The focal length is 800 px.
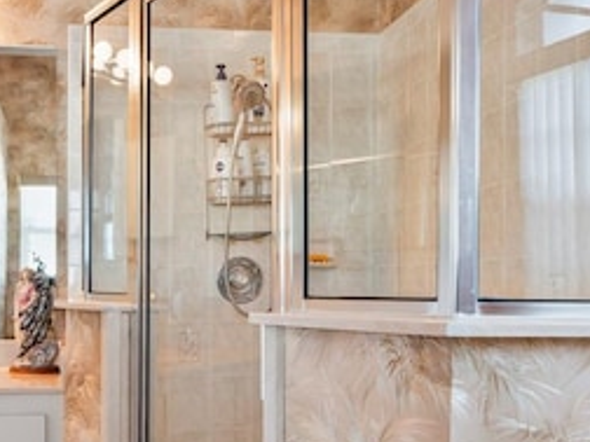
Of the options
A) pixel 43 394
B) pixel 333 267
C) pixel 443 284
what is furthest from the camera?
pixel 43 394

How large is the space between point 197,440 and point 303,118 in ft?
2.78

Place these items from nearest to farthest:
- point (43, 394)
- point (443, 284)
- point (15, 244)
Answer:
point (443, 284) < point (43, 394) < point (15, 244)

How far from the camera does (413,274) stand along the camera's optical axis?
1.30 metres

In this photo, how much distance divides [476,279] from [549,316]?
0.39ft

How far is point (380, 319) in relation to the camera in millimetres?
1221

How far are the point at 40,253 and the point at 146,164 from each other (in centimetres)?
99

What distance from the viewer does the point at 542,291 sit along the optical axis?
1305 millimetres

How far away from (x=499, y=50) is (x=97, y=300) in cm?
119

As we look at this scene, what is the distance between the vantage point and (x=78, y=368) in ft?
6.74

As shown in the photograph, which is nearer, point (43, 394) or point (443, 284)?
point (443, 284)

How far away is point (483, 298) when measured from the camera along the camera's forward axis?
4.01 ft

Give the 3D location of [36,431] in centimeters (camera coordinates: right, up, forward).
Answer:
(-78, -64, 228)

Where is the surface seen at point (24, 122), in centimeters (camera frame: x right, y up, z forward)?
(-98, 36, 280)

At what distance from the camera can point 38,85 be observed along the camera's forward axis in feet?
9.31

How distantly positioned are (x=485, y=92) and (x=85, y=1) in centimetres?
201

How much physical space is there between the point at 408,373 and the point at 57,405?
1.46 m

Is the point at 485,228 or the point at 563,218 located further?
the point at 563,218

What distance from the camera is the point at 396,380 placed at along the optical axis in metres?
1.22

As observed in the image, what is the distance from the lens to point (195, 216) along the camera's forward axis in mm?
1985

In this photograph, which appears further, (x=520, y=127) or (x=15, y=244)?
(x=15, y=244)

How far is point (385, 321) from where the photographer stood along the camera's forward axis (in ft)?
3.95

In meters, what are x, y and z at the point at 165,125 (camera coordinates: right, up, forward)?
(-0.33, 0.24, 2.02)
